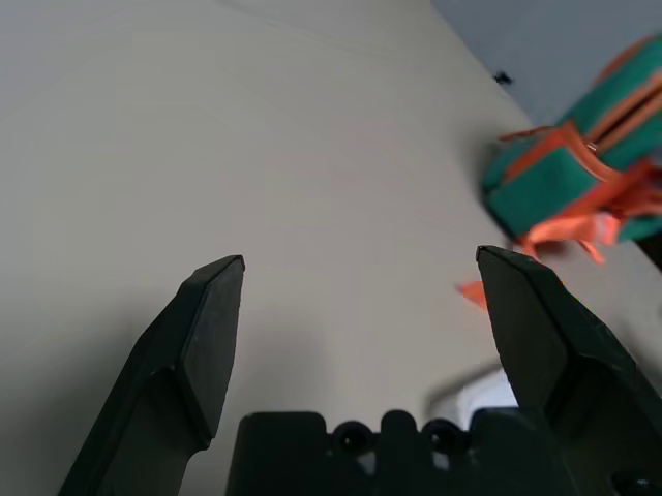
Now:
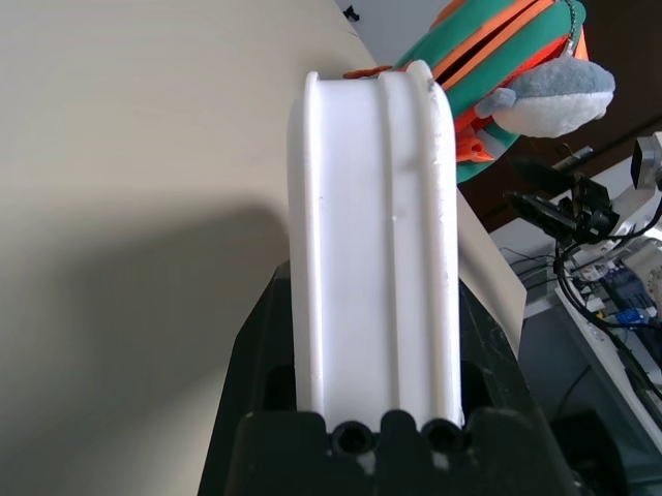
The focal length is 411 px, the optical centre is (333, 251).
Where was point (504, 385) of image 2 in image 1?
on the gripper
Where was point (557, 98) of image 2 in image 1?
out of view
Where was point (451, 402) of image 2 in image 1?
moved
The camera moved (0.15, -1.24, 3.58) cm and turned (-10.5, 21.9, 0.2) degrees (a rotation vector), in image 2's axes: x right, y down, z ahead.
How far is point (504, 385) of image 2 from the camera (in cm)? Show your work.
Same point in image 1: it moves with the camera, so can't triangulate
Depth by eye ≈ 7.2 cm
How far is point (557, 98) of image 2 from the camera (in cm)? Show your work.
Same point in image 1: out of view, so can't triangulate
Depth by eye ≈ 33.3 cm
